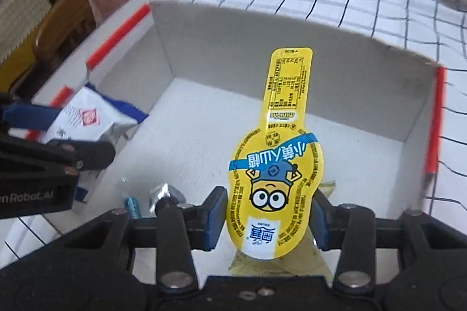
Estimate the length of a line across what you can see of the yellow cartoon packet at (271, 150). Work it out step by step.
Physical size ≈ 4.0 cm
Endpoints: (241, 141), (323, 165)
Apparent size = √((323 - 241)² + (165 - 141)²) = 85 px
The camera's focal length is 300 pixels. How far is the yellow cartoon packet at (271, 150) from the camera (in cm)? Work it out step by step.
Distance from the camera = focal length · physical size / apparent size = 300 · 4.0 / 85 = 14.1 cm
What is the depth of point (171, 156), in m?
0.288
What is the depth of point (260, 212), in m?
0.127
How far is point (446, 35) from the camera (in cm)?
37.2
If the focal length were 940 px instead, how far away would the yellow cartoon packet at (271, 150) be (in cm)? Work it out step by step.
Distance from the camera = focal length · physical size / apparent size = 940 · 4.0 / 85 = 44.2 cm
